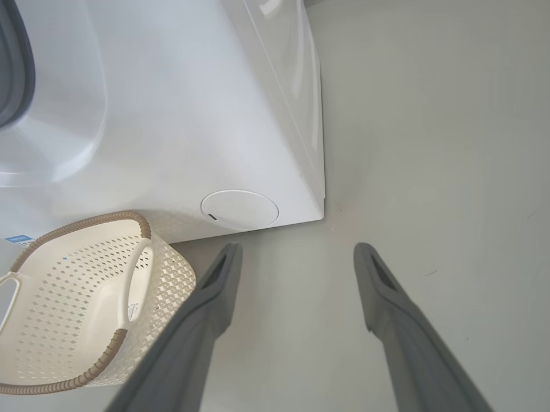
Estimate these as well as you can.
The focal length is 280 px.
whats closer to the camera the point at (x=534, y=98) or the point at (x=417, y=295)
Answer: point at (x=417, y=295)
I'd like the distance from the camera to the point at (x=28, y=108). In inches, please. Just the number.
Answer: 10.8
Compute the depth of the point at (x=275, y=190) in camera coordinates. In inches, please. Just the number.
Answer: 13.8
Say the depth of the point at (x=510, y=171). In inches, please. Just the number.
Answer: 13.7
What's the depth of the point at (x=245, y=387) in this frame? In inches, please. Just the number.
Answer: 14.0
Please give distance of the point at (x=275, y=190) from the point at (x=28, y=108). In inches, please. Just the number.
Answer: 10.5
